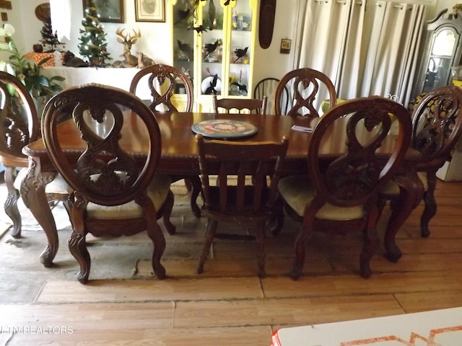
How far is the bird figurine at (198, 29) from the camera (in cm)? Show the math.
Edges: (188, 29), (204, 27)
Actual size ~ 18.3 cm
Size in the image = sqrt((204 - 188)**2 + (29 - 27)**2) = 16 px
Focal length ~ 330 px
Distance = focal length * actual size / size in the image = 330 * 18.3 / 16 = 377.4 cm
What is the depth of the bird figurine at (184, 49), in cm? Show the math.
Edges: (177, 39), (192, 58)
Actual size ~ 27.6 cm
Size in the image = sqrt((192 - 177)**2 + (58 - 39)**2) = 24 px
Distance = focal length * actual size / size in the image = 330 * 27.6 / 24 = 379.5 cm
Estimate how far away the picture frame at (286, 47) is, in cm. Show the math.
Edges: (285, 38), (285, 54)
Actual size ~ 19.8 cm
Size in the image = 54 - 38 = 16 px
Distance = focal length * actual size / size in the image = 330 * 19.8 / 16 = 408.4 cm
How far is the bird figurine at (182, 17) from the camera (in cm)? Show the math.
Edges: (174, 23), (190, 9)
Actual size ~ 23.7 cm
Size in the image = sqrt((190 - 174)**2 + (23 - 9)**2) = 21 px
Distance = focal length * actual size / size in the image = 330 * 23.7 / 21 = 372.4 cm
